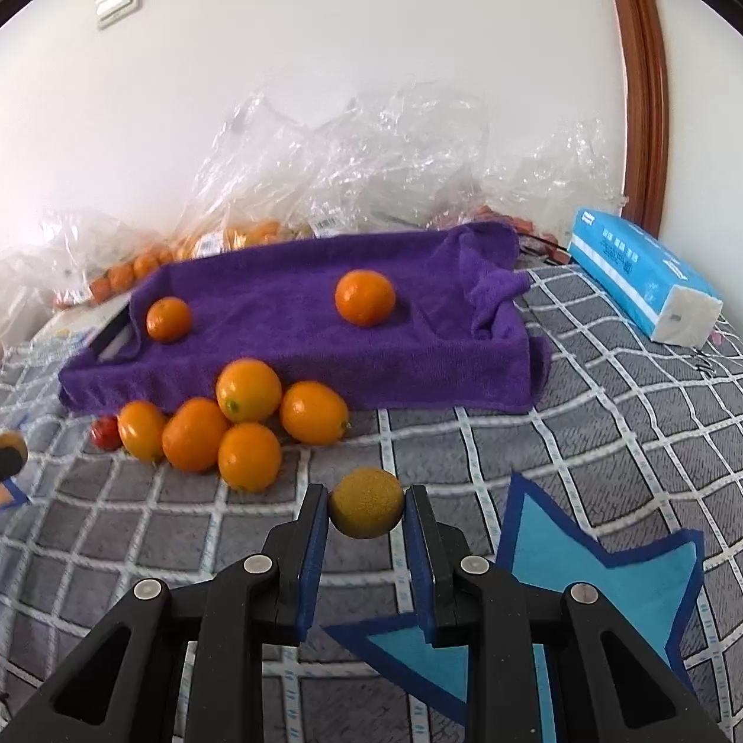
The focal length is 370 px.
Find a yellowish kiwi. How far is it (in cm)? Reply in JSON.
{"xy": [367, 502], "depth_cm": 10.9}
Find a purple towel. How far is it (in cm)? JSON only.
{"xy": [301, 356], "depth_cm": 18.9}
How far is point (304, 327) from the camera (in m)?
0.270
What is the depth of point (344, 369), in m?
0.190
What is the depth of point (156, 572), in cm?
13.4
